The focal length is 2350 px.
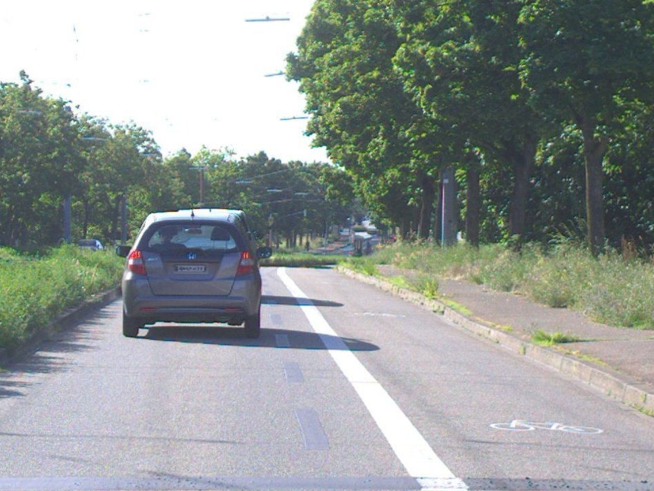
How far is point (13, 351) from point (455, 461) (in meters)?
8.70

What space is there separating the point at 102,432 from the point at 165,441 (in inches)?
25.0

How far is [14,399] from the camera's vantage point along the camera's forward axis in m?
18.2

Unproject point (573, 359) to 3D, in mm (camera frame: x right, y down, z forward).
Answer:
(2569, 1181, 24655)

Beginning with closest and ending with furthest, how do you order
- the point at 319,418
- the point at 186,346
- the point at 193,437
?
the point at 193,437
the point at 319,418
the point at 186,346

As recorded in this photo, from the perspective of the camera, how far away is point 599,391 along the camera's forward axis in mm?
21077

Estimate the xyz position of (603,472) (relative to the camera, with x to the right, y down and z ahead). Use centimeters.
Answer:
(163, 133, 1399)

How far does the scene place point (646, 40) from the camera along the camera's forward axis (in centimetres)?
3972

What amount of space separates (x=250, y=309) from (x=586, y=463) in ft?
43.2

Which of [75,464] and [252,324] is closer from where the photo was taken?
[75,464]

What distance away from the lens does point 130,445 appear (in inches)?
582

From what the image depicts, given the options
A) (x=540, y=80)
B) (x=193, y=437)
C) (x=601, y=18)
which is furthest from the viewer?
(x=540, y=80)

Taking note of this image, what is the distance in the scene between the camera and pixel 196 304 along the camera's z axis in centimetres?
2718

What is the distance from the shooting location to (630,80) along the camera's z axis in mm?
42303

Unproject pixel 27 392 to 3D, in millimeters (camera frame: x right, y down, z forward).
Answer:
(-2422, 1174, 18962)

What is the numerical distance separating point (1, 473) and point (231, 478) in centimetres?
131

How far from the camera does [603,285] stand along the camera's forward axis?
3542 cm

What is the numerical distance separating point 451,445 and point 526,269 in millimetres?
31685

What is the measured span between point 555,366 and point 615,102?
684 inches

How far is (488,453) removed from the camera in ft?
48.8

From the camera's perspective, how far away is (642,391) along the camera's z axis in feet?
66.3

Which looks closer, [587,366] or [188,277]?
[587,366]

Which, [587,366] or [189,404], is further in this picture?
[587,366]
